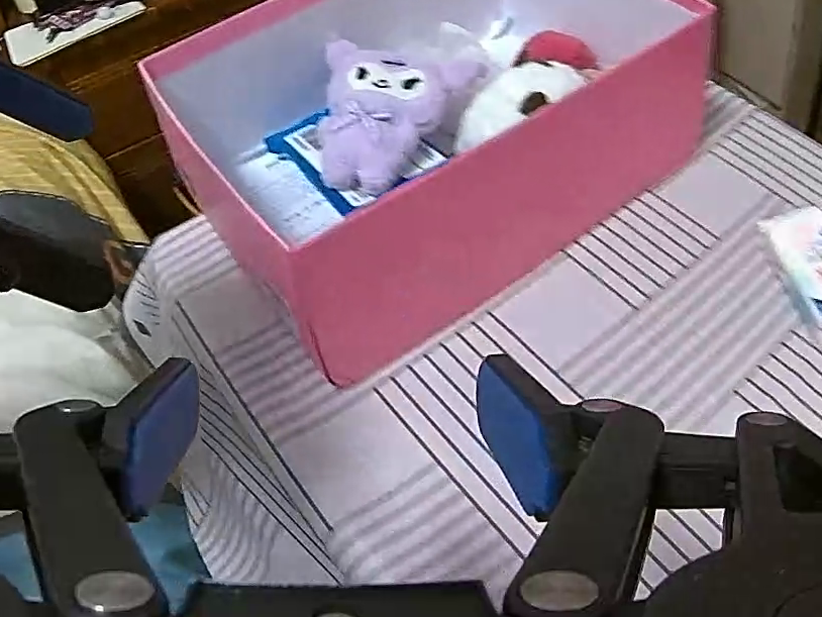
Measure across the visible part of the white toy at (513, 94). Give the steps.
Real size ≈ 7.3 cm
Endpoints: (458, 126), (565, 65)
Apparent size = √((565 − 458)² + (126 − 65)²) = 123 px
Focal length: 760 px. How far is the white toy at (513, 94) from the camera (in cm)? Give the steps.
Distance = focal length × real size / apparent size = 760 × 7.3 / 123 = 45.1 cm
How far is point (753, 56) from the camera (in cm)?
126.3
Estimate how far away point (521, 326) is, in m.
0.39
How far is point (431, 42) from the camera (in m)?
0.55
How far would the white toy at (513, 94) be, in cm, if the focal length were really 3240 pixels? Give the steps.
Distance = focal length × real size / apparent size = 3240 × 7.3 / 123 = 192.3 cm
